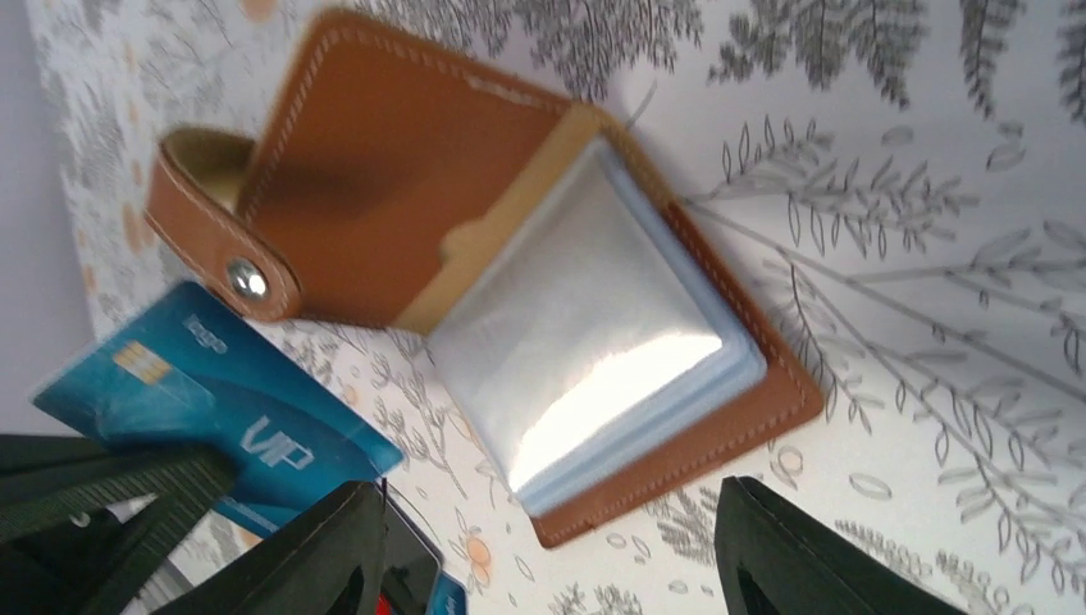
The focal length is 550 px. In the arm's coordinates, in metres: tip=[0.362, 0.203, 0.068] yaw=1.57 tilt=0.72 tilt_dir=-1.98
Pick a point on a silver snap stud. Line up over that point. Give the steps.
Silver snap stud: at (246, 278)
Where the gripper would land: (684, 426)
Offset right in the image ≈ -0.060 m
Offset up in the image ≈ 0.039 m
Image right, in the arm's axes = (cos(yaw), sin(yaw)) = (cos(1.57), sin(1.57)) = (0.001, 1.000)
Image up, in the arm's axes = (-sin(yaw), cos(yaw)) = (-1.000, 0.001)
Move = offset right * image right + offset up * image up = -0.060 * (0.001, 1.000) + 0.039 * (-1.000, 0.001) = (-0.039, -0.060) m
Target = tip + move = (0.362, 0.203) + (-0.039, -0.060) = (0.323, 0.143) m
Length of the move = sqrt((-0.039)^2 + (-0.060)^2) = 0.072 m
Lined up already (within 0.02 m)? 0.072 >= 0.02, so no
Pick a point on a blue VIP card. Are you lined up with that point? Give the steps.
Blue VIP card: at (186, 381)
Where the gripper would land: (684, 426)
Offset right in the image ≈ -0.111 m
Offset up in the image ≈ 0.008 m
Image right, in the arm's axes = (cos(yaw), sin(yaw)) = (cos(1.57), sin(1.57)) = (0.001, 1.000)
Image up, in the arm's axes = (-sin(yaw), cos(yaw)) = (-1.000, 0.001)
Move = offset right * image right + offset up * image up = -0.111 * (0.001, 1.000) + 0.008 * (-1.000, 0.001) = (-0.008, -0.111) m
Target = tip + move = (0.362, 0.203) + (-0.008, -0.111) = (0.354, 0.092) m
Length of the move = sqrt((-0.008)^2 + (-0.111)^2) = 0.111 m
Lined up (within 0.02 m)? 0.111 >= 0.02, so no
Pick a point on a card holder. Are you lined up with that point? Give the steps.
Card holder: at (345, 221)
Where the gripper would land: (684, 426)
Offset right in the image ≈ -0.069 m
Offset up in the image ≈ 0.050 m
Image right, in the arm's axes = (cos(yaw), sin(yaw)) = (cos(1.57), sin(1.57)) = (0.001, 1.000)
Image up, in the arm's axes = (-sin(yaw), cos(yaw)) = (-1.000, 0.001)
Move = offset right * image right + offset up * image up = -0.069 * (0.001, 1.000) + 0.050 * (-1.000, 0.001) = (-0.050, -0.069) m
Target = tip + move = (0.362, 0.203) + (-0.050, -0.069) = (0.312, 0.134) m
Length of the move = sqrt((-0.050)^2 + (-0.069)^2) = 0.085 m
Lined up (within 0.02 m)? 0.085 >= 0.02, so no
